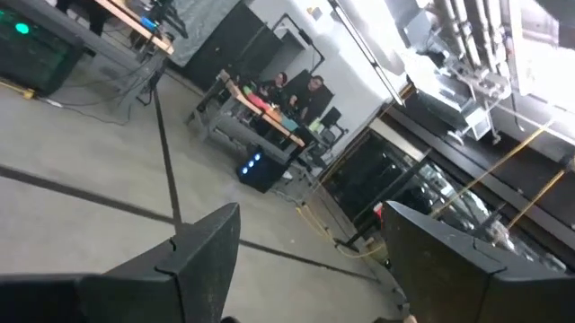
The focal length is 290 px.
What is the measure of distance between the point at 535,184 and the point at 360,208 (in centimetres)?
236.3

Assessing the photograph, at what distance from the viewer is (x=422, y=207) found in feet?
14.364

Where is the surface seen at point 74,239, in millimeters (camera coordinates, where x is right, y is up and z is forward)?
(-1135, -395, 1517)

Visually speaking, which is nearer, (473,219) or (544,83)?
(544,83)

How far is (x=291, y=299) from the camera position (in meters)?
2.461

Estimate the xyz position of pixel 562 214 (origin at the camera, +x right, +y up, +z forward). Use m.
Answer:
(3.312, -0.612, 3.485)

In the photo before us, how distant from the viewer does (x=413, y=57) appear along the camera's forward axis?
11.819ft

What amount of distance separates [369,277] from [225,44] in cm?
433.2

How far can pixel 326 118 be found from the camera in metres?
4.342

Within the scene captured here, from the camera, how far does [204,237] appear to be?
74 millimetres

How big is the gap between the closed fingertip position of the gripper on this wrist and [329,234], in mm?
4429

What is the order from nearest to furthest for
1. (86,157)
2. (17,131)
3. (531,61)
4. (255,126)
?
(17,131) < (86,157) < (531,61) < (255,126)

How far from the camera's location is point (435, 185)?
440.1cm

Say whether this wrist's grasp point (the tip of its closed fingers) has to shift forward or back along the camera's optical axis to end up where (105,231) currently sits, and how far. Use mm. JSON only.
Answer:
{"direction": "forward", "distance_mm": 1588}

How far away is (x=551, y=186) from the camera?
3646mm

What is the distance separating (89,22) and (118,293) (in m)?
3.067

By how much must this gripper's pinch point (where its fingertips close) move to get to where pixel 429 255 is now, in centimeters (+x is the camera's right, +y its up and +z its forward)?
(2.7, -0.5, -3.2)

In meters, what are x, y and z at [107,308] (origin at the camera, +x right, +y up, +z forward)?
(-0.024, -0.019, 0.038)

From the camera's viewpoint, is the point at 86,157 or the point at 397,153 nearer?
the point at 86,157

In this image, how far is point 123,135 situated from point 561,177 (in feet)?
16.566

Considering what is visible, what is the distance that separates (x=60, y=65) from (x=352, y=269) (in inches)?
149.61

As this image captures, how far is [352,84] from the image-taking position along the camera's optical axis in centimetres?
468.1

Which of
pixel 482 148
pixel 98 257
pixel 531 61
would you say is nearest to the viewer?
pixel 98 257

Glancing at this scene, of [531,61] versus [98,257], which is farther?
[531,61]

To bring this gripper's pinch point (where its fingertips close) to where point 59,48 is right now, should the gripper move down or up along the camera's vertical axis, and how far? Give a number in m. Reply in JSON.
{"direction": "up", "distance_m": 0.877}

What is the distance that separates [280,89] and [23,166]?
276.1 centimetres

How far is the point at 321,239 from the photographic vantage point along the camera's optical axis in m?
4.024
